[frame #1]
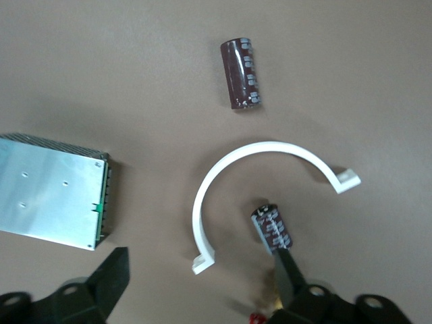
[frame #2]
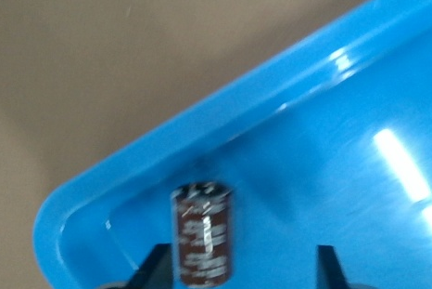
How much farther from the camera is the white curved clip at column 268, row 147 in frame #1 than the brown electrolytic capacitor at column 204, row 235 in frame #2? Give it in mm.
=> 103 mm.
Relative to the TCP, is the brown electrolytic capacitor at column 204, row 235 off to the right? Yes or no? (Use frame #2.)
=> No.
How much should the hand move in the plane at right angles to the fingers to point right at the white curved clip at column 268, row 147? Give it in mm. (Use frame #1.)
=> 60 mm right / 71 mm up.
